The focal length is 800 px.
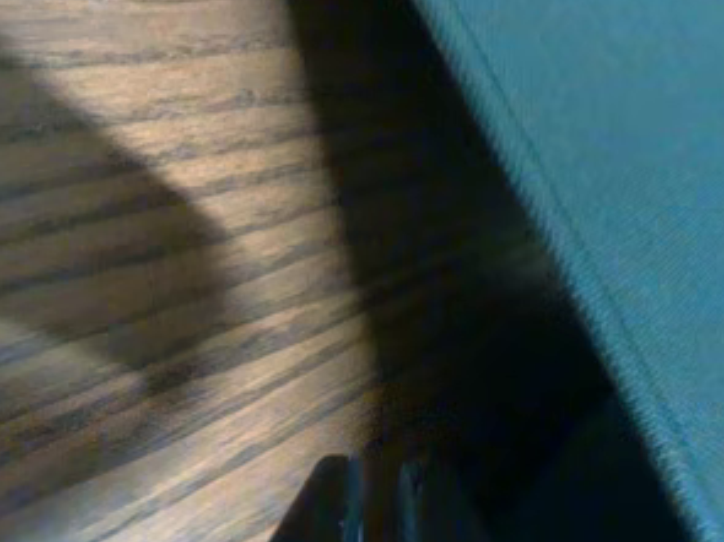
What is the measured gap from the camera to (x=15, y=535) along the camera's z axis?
9.3cm

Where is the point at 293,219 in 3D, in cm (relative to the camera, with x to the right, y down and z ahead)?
(-1.0, -0.8, 12.1)

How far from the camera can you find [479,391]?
6.73 inches

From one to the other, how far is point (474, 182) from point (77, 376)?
0.09 meters

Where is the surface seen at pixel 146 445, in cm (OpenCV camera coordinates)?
(-2.8, 2.2, 10.5)

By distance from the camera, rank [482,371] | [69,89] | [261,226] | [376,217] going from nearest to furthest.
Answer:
[69,89], [261,226], [376,217], [482,371]

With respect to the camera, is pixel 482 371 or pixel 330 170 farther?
pixel 482 371

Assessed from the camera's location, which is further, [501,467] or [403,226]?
[501,467]

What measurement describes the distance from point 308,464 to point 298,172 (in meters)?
0.05

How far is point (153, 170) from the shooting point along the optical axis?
0.331ft

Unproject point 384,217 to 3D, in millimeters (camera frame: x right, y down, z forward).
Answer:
(4, -10, 139)

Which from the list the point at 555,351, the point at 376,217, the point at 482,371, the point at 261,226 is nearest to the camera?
the point at 261,226

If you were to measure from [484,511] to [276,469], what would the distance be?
72 millimetres

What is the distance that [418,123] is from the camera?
5.69 inches

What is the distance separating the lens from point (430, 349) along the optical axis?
0.15 m

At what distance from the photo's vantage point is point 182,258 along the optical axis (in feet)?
0.35

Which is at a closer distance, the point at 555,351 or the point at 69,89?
the point at 69,89

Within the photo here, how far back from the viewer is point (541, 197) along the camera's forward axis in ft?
0.28

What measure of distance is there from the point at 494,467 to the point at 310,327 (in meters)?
0.07

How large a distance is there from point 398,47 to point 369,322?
0.158 feet

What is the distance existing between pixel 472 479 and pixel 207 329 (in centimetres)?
8.3

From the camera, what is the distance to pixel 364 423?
14.0 centimetres

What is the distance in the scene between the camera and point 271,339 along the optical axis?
0.396ft
